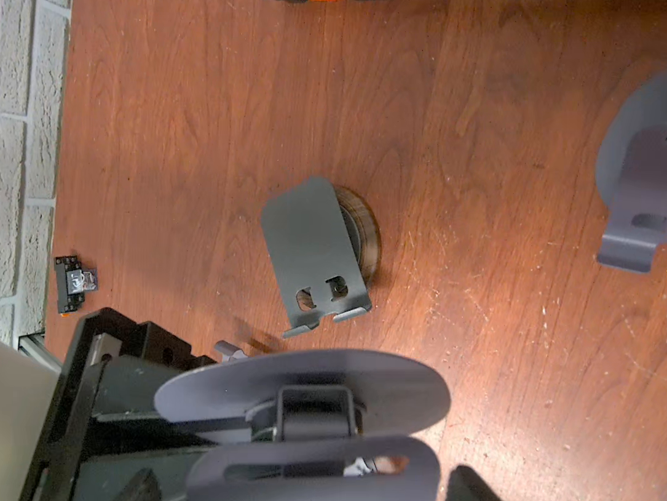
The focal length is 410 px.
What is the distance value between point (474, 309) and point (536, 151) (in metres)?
0.095

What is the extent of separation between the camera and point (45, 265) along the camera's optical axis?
641mm

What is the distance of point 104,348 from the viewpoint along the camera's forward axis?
14.8 cm

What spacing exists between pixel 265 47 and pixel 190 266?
0.677ft

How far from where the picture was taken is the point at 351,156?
0.314m

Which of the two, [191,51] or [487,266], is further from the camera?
[191,51]

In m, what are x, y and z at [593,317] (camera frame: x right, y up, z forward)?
(0.143, -0.035, 0.240)

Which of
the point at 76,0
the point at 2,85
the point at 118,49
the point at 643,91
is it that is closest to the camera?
the point at 643,91

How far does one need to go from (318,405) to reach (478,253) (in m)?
0.199

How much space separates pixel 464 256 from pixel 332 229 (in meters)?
0.090

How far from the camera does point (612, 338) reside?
0.773 feet

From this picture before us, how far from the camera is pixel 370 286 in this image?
30.9 centimetres

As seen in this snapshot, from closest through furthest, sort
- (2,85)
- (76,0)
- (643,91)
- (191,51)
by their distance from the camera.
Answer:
(643,91), (191,51), (76,0), (2,85)

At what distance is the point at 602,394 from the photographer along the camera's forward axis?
0.784ft

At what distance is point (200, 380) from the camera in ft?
0.328

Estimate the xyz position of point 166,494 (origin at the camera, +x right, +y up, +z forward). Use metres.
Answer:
(-0.046, -0.062, 0.109)

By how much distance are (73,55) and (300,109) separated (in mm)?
378

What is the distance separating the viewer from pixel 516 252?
258 mm

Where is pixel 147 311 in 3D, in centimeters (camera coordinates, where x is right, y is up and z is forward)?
(-21.2, -6.5, 45.6)

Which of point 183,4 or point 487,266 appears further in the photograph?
point 183,4

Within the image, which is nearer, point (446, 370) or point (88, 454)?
point (88, 454)

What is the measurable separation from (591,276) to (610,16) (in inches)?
5.06

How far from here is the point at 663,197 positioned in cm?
17.8
